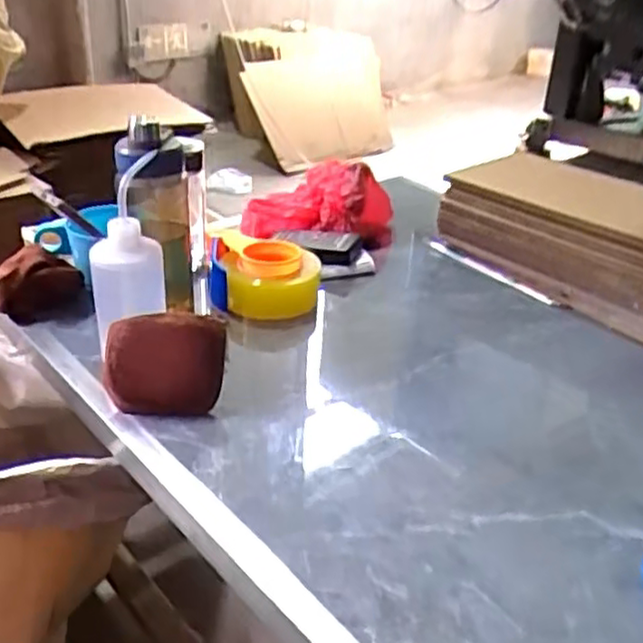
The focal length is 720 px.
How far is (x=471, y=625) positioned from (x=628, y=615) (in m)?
0.116

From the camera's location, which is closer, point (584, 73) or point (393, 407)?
point (393, 407)

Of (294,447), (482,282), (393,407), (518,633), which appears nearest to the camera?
(518,633)

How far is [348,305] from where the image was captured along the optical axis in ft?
3.267

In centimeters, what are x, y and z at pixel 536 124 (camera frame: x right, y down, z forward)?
(75.5, -69.1, 252.1)

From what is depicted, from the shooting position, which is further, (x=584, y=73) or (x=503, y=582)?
(x=584, y=73)

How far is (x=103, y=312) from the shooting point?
80.9cm

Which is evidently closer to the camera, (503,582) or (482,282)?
(503,582)

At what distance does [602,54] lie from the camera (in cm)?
229.1

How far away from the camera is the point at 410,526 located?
1.941ft

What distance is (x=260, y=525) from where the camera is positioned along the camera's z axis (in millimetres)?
586

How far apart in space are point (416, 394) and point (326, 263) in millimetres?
295

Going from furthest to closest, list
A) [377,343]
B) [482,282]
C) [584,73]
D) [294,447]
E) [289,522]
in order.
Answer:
[584,73] → [482,282] → [377,343] → [294,447] → [289,522]

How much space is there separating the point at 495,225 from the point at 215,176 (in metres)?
1.681

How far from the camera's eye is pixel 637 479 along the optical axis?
654 millimetres

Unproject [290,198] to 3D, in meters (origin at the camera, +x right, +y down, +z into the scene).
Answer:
(-0.047, -0.185, 1.079)

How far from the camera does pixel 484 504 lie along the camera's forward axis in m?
0.618

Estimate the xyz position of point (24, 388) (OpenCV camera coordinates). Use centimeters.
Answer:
(-35.3, 8.0, 85.1)

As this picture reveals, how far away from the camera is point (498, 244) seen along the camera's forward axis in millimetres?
980

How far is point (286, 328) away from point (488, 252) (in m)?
0.326

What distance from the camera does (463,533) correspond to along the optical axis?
590 mm

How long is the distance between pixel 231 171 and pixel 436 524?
2.084 meters

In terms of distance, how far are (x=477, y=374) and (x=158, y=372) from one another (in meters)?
0.344
